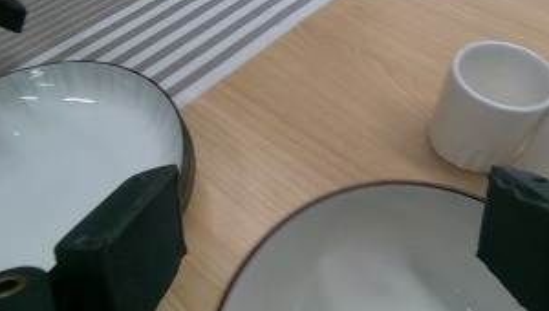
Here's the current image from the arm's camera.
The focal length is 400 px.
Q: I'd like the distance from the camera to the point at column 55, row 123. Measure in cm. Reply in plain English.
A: The point at column 55, row 123 has a depth from the camera of 29.2 cm.
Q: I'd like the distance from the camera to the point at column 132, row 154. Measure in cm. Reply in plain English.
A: The point at column 132, row 154 has a depth from the camera of 27.5 cm.
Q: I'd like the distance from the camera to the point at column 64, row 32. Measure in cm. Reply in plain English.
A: The point at column 64, row 32 has a depth from the camera of 38.8 cm.
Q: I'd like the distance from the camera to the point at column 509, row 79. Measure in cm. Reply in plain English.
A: The point at column 509, row 79 has a depth from the camera of 25.7 cm.
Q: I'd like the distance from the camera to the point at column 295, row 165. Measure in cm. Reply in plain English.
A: The point at column 295, row 165 has a depth from the camera of 28.2 cm.
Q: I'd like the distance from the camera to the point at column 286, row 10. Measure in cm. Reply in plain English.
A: The point at column 286, row 10 has a depth from the camera of 39.3 cm.
